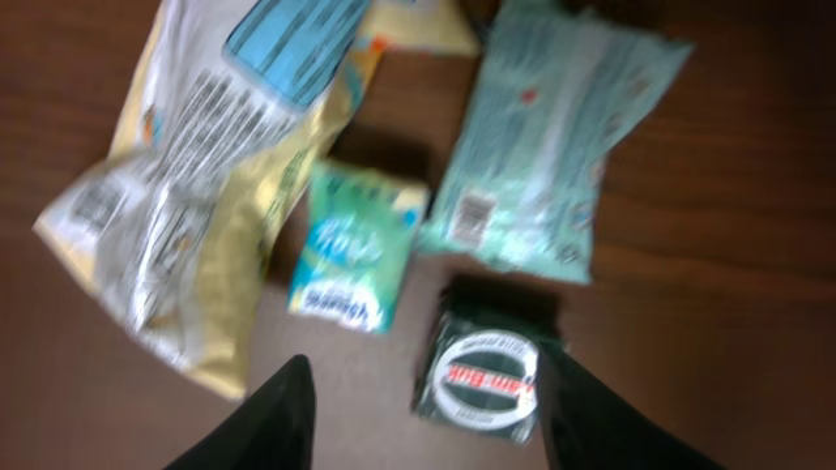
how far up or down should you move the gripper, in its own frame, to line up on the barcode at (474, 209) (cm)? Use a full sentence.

The up/down move of the end effector in its own frame that lines it up with the barcode at (474, 209) is 0.4 centimeters up.

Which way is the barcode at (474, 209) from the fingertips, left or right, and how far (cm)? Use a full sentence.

The left/right displacement of the barcode at (474, 209) relative to the tool tip is 2.6 centimeters right.

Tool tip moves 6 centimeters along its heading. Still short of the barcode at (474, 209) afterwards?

Yes

